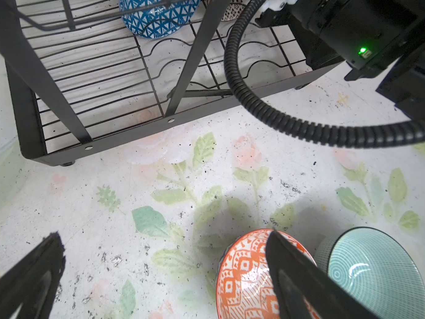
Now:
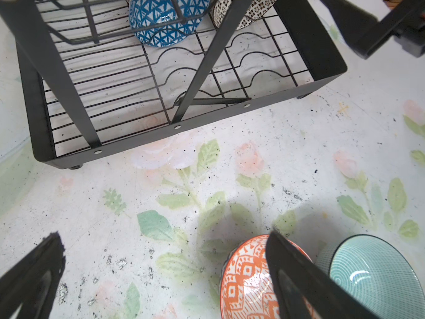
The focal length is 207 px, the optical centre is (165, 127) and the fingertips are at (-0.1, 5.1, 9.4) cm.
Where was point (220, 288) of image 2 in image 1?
[216, 284]
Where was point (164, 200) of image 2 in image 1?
[159, 196]
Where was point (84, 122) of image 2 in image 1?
[70, 117]
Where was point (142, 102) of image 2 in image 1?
[135, 96]
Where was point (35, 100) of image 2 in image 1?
[23, 96]
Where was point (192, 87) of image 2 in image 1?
[183, 78]
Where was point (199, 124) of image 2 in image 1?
[194, 118]
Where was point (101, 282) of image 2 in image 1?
[95, 280]
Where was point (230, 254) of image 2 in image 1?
[226, 249]
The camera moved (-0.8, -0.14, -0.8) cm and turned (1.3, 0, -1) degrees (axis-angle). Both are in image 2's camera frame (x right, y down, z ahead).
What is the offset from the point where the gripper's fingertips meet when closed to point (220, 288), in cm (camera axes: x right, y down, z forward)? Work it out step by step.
Match in image 1: (216, 284)
Lens distortion: small
Corrected for the turn = (216, 284) rotated by (-1.3, 0, 1) degrees = (214, 292)
Disparity in x = 214 − 220 = -6 px, too small to triangulate
Estimated depth ≈ 25.6 cm
Right of the camera ≈ 6.8 cm
Down from the camera ≈ 18.6 cm
Offset = (right, down, depth) − fingertips = (6.8, 18.6, 25.6) − (-0.1, 5.1, 9.4) = (6.9, 13.5, 16.2) cm
Between the fingers? no
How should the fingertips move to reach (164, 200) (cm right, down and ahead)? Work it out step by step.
Match in image 1: (159, 196)
Lens distortion: small
Corrected for the turn = (159, 196) rotated by (-1.3, 0, 1) degrees = (158, 201)
Disparity in x = 158 − 164 = -6 px, too small to triangulate
Estimated depth ≈ 27.8 cm
Right of the camera ≈ -0.2 cm
Down from the camera ≈ 9.1 cm
Offset = (right, down, depth) − fingertips = (-0.2, 9.1, 27.8) − (-0.1, 5.1, 9.4) = (-0.1, 4.0, 18.4) cm
Between the fingers? no
